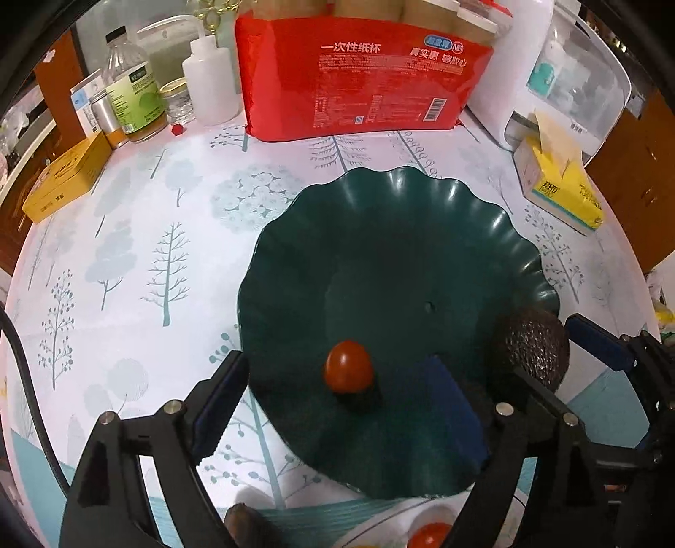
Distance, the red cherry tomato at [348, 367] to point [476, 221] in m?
0.166 m.
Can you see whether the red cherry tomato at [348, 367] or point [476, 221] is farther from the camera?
Point [476, 221].
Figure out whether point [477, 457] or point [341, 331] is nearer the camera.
Point [477, 457].
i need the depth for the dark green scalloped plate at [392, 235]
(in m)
0.194 m.
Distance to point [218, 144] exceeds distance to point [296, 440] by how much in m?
0.133 m.
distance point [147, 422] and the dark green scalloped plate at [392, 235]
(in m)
0.191 m.
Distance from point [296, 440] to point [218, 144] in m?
0.302 m.
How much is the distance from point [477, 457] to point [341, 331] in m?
0.115 m.
